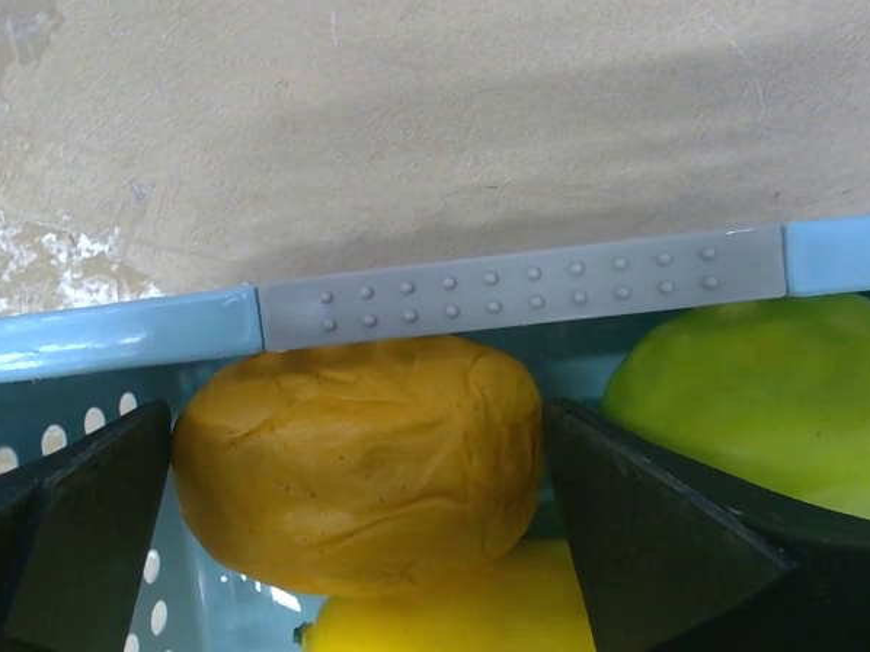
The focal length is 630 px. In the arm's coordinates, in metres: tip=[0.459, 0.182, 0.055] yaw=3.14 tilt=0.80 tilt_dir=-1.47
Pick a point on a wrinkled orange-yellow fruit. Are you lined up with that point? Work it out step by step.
Wrinkled orange-yellow fruit: at (360, 447)
Where the gripper would land if it went straight down: (356, 423)
Error right in the image: about 0.003 m
Error up in the image: about -0.002 m
Image right, in the arm's axes = (cos(yaw), sin(yaw)) = (cos(3.14), sin(3.14)) = (-1.000, 0.002)
Image up, in the arm's axes = (-sin(yaw), cos(yaw)) = (-0.002, -1.000)
Move = error right * image right + error up * image up = 0.003 * (-1.000, 0.002) + (-0.002) * (-0.002, -1.000) = (-0.003, 0.002) m
New position = tip + move = (0.459, 0.182) + (-0.003, 0.002) = (0.456, 0.184) m
Length of the move = sqrt((-0.003)^2 + 0.002^2) = 0.004 m
Lined up (within 0.02 m)? 0.004 < 0.02, so yes
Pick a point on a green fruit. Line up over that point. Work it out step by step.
Green fruit: at (805, 390)
Where the gripper would land if it went straight down: (356, 423)
Error right in the image: about 0.085 m
Error up in the image: about 0.013 m
Image right, in the arm's axes = (cos(yaw), sin(yaw)) = (cos(3.14), sin(3.14)) = (-1.000, 0.002)
Image up, in the arm's axes = (-sin(yaw), cos(yaw)) = (-0.002, -1.000)
Move = error right * image right + error up * image up = 0.085 * (-1.000, 0.002) + 0.013 * (-0.002, -1.000) = (-0.085, -0.013) m
New position = tip + move = (0.459, 0.182) + (-0.085, -0.013) = (0.374, 0.169) m
Length of the move = sqrt((-0.085)^2 + (-0.013)^2) = 0.086 m
Lined up before the move (within 0.02 m)? 0.086 >= 0.02, so no
